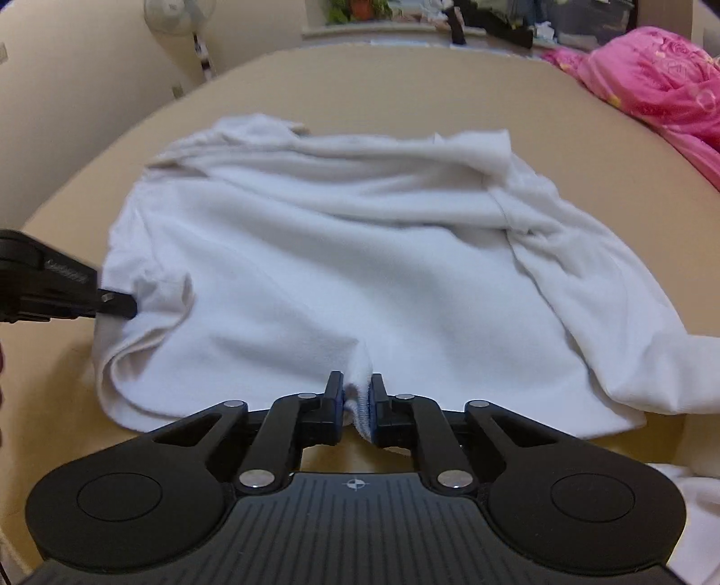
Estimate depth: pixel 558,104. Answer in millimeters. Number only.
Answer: 524
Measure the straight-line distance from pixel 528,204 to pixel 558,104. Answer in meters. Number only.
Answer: 0.536
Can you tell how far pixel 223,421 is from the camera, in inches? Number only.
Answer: 3.1
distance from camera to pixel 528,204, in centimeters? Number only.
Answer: 22.0
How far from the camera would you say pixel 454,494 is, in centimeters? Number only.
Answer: 5.4
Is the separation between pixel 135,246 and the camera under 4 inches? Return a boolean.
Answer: False
